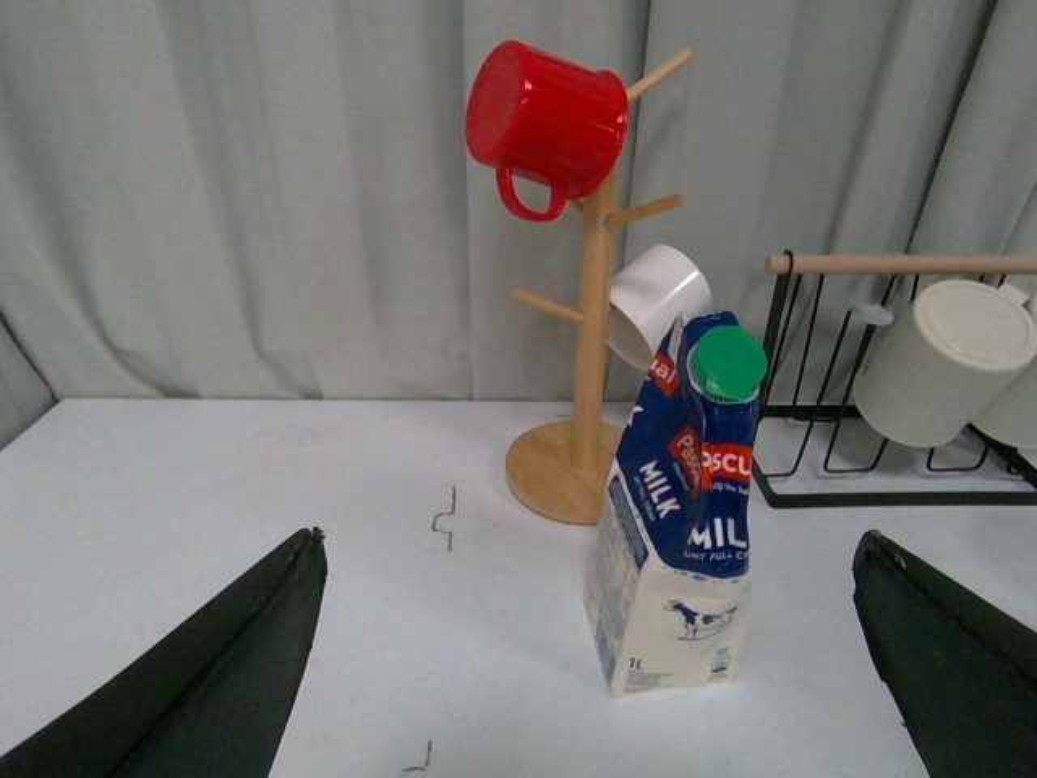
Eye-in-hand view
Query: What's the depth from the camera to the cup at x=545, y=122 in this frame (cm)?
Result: 33.0
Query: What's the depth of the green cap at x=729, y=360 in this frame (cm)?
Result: 26.5
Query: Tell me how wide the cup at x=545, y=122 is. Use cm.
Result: 8.7
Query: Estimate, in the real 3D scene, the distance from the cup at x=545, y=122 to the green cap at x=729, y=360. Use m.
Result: 0.159
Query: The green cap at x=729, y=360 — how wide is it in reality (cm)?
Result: 3.0
